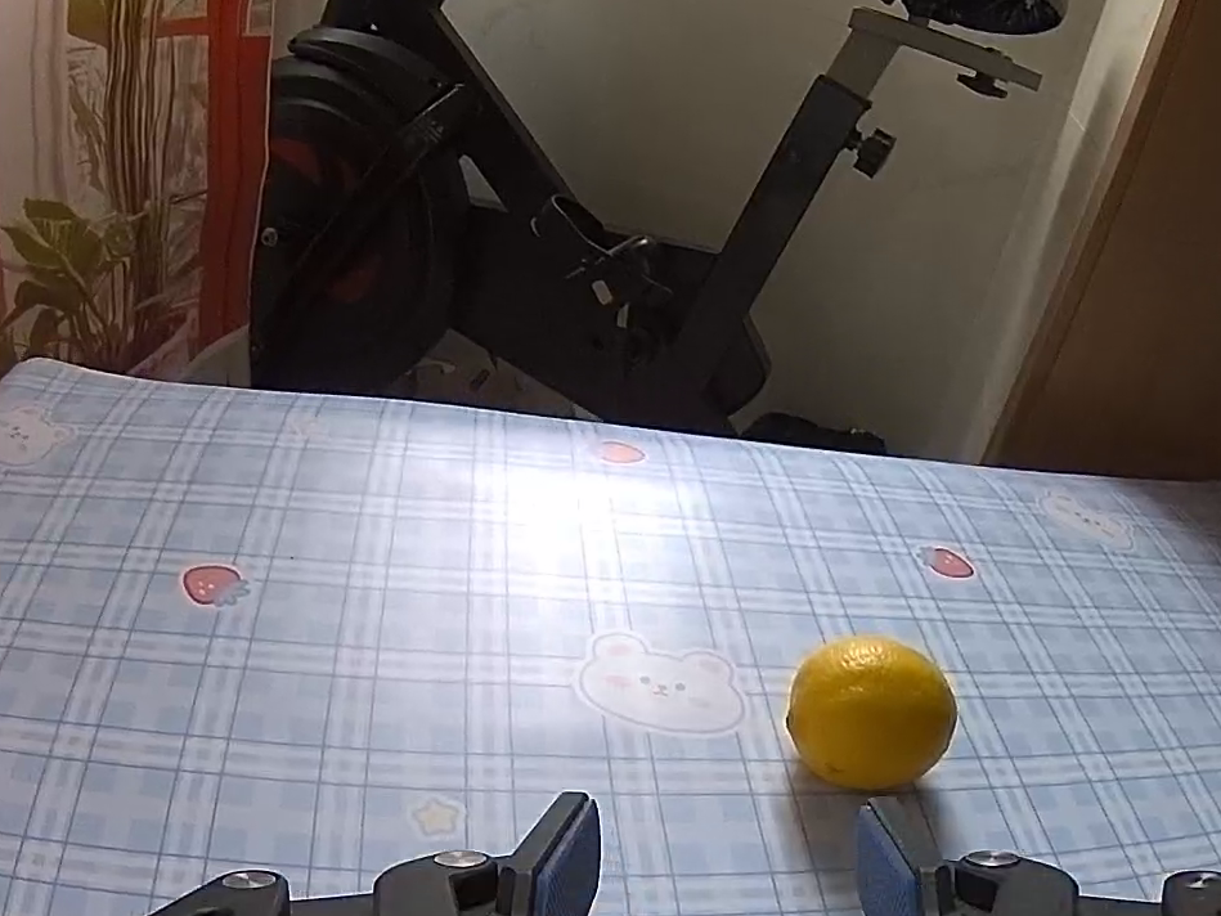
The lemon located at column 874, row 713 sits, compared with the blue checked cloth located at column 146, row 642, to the right in the photo.
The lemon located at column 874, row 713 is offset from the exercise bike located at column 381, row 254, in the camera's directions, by 493mm to the right, 460mm down and 798mm back.
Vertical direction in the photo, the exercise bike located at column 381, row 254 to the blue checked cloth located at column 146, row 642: down.
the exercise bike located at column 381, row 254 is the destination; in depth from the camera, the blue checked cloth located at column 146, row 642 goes farther
